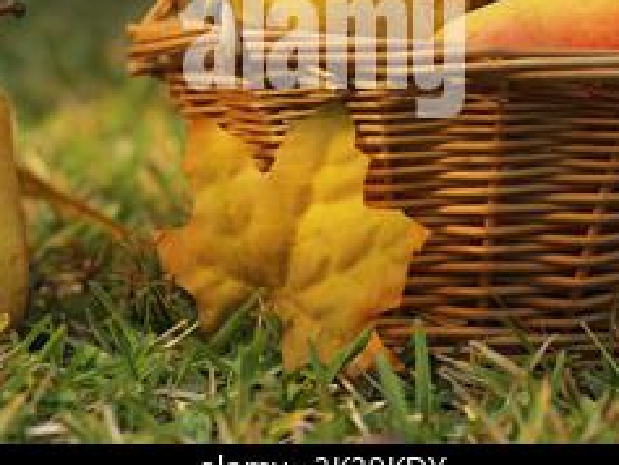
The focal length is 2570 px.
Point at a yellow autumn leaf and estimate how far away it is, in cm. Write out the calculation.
Location: (291, 236)
Opposite edges: (186, 173), (400, 301)
Size in the image = √((400 − 186)² + (301 − 173)²) = 249 px
Real size ≈ 6.8 cm
Depth = focal length × real size ÷ size in the image = 2570 × 6.8 ÷ 249 = 70.2 cm
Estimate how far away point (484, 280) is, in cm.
69.5
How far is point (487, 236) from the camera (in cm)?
68.7
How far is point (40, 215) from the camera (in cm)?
86.3
